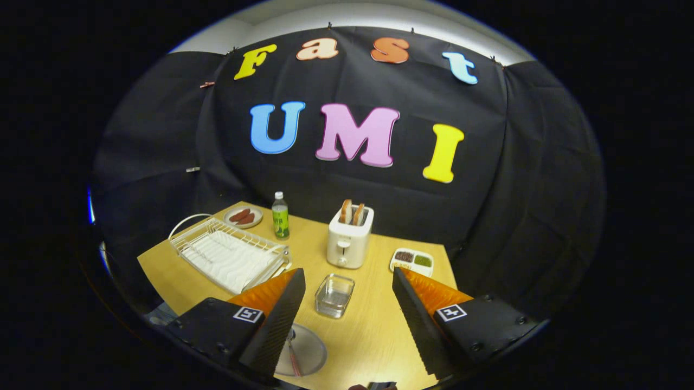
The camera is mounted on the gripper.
3D dist the surface at (x=362, y=192) to the surface at (x=372, y=179)	3 inches
the surface at (x=280, y=267) or the surface at (x=300, y=186) farther away	the surface at (x=300, y=186)
the surface at (x=257, y=163) depth value	34 inches
direct distance the surface at (x=257, y=163)–the surface at (x=300, y=186)	12 inches
